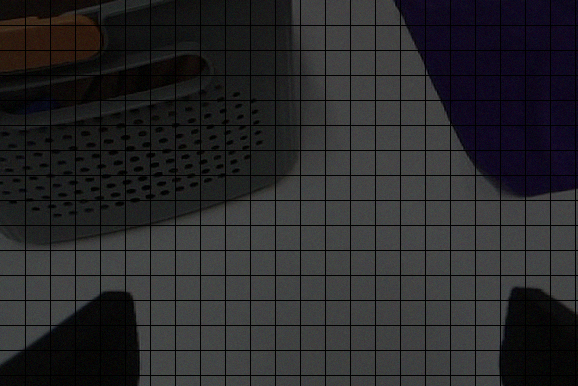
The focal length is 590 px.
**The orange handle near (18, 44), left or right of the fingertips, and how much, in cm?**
14.1 cm to the left.

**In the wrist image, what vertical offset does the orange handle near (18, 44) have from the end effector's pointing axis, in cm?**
3.1 cm up.

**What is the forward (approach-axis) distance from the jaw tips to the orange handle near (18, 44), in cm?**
18.8 cm.

